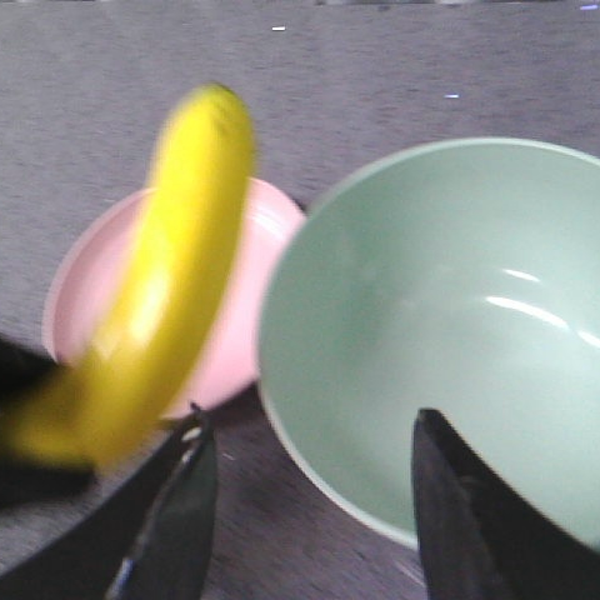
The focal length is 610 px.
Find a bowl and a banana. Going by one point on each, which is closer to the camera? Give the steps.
Bowl: at (504, 284), depth ≈ 34.5 cm
Banana: at (95, 409), depth ≈ 19.8 cm
Depths: 19.8 < 34.5
Answer: banana
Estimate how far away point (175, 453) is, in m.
0.096
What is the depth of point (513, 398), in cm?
31.8
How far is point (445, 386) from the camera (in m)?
0.332
